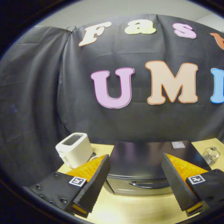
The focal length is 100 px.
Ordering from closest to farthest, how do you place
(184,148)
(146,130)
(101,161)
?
(101,161) → (184,148) → (146,130)

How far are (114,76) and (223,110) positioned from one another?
88.7 cm

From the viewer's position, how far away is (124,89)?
2.089 feet

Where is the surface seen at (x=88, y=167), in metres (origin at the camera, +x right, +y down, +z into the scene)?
(-0.032, 0.073, 0.103)

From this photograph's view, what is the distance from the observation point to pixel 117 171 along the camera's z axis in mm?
241

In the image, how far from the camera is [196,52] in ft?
1.320

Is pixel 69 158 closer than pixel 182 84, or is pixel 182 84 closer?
pixel 69 158

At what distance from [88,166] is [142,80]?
0.607 meters

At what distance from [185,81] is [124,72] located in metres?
0.396

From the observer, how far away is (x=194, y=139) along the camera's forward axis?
0.561 m

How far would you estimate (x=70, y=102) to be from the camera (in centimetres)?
78.3

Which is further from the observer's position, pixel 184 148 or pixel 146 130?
pixel 146 130

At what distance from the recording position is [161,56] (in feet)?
1.653

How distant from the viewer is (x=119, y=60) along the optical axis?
1.974 ft

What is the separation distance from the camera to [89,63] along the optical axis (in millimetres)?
673

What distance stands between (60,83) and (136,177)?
898mm

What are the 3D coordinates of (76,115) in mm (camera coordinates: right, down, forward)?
(-295, 30, 795)

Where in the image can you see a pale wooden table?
(134, 212)
